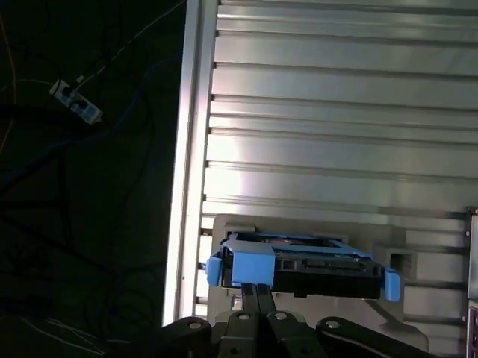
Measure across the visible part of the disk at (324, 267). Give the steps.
Real size ≈ 11.6 cm
Edge pixels: (207, 260), (396, 272)
Size in the image = √((396 - 207)² + (272 - 260)²) = 189 px
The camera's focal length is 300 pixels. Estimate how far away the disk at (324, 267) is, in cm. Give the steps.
Depth = focal length · real size / size in the image = 300 · 11.6 / 189 = 18.4 cm
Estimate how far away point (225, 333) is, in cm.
10.0
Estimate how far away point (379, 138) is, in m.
0.342
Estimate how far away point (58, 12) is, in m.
1.241
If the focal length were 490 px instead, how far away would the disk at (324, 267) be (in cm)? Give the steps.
Depth = focal length · real size / size in the image = 490 · 11.6 / 189 = 30.1 cm
